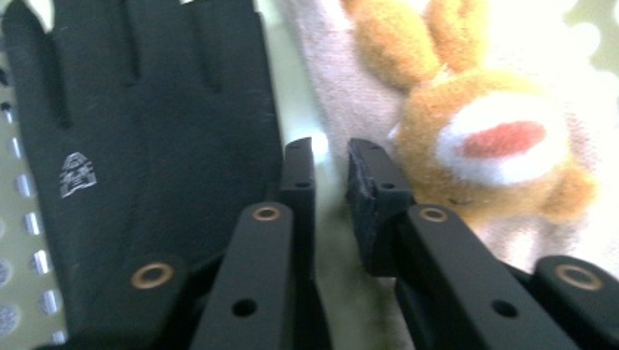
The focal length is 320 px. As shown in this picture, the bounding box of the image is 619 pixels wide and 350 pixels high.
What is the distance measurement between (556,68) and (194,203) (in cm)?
12.0

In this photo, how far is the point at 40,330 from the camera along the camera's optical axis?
11.8 centimetres

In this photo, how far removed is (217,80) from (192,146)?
28mm

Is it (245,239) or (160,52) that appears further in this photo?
(160,52)

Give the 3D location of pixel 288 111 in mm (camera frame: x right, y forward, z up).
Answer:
(-8, 122, 24)

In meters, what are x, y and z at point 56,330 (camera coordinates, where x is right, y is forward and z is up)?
(-0.095, 0.120, -0.059)

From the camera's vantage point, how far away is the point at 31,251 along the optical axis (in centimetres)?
11.9

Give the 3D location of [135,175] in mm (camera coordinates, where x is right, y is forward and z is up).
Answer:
(-68, 125, 0)

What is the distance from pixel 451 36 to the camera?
84 millimetres

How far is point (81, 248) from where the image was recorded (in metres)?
0.122

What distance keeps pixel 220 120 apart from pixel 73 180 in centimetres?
6.2

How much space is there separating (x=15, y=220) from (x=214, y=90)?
0.286ft

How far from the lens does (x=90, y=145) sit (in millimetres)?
126

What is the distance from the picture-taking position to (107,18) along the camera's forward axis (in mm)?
131

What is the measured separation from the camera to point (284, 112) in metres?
0.122

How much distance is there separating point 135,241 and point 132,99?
2.20 inches

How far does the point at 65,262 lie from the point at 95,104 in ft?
0.205

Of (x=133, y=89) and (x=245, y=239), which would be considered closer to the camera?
(x=245, y=239)

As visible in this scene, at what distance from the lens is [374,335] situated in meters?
0.108

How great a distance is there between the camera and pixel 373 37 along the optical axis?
3.49 inches
